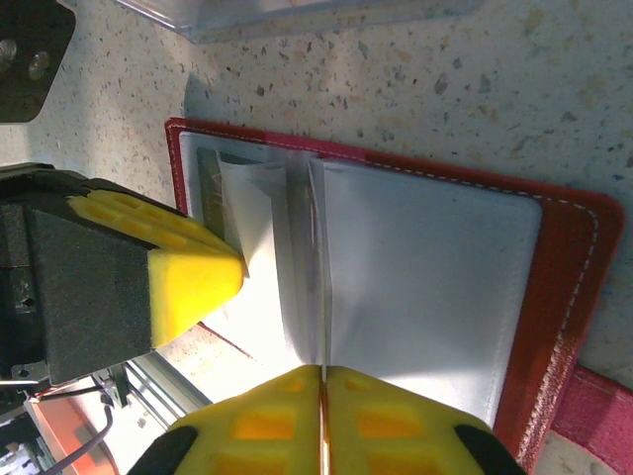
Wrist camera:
How far away does the spot at pixel column 498, row 191 sit from the point where this was shot? Roughly is fine. Tell me briefly.
The spot at pixel column 498, row 191 sits about 9 cm away.

Quick one: depth of the spot at pixel column 144, row 433? Roughly is fine. Tell me briefly.
About 39 cm.

Need depth of the spot at pixel column 351, row 232 from the camera. Roughly is fine. Tell me briefly.
It's roughly 12 cm from the lens.

Determine whether the spot at pixel column 379, row 247 is positioned farther from the camera than the spot at pixel column 219, row 154. Answer yes or no.
No

what's the real distance the spot at pixel column 261, row 135 to the spot at pixel column 144, row 433
Roughly is fine. Tell me briefly.
roughly 39 cm

Tell me the distance between the spot at pixel column 219, row 154 and the spot at pixel column 379, row 247. Roughly is fine. Tell me briefly.
approx 7 cm

Is the separation between the spot at pixel column 269, row 154 and the camera under 30 cm? Answer yes or no.
Yes

How far is the spot at pixel column 351, row 232 from the spot at pixel column 269, row 154? Roughly is fine. Tell me briefly.
Around 4 cm, point to point.

